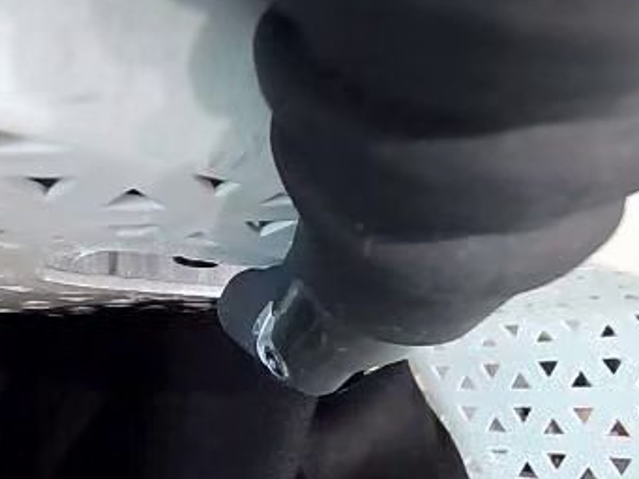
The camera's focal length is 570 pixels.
Q: I need to know: is pixel (x=490, y=356) over 7 in from the camera?
[A] No [B] Yes
A: B
Q: What's the distance to pixel (x=257, y=418) from the camera position?
[A] 0.6 in [B] 1.2 in [C] 2.5 in [D] 5.2 in
A: D
Q: the depth at pixel (x=319, y=191)?
[A] 2.9 in [B] 5.5 in [C] 1.5 in
A: A
Q: what is distance of pixel (x=574, y=444) to the camera
[A] 11.5 in [B] 23.1 in [C] 8.1 in [D] 16.3 in
A: C
Q: Give me the depth of pixel (x=505, y=436).
[A] 15.3 in [B] 27.4 in [C] 48.9 in [D] 8.6 in
A: D
Q: Does pixel (x=443, y=261) fall at a range of less than 2 in from the camera?
[A] No [B] Yes
A: A
Q: How far into the scene is pixel (x=147, y=251), counting from the camera?
[A] 2.4 in [B] 4.0 in
A: B
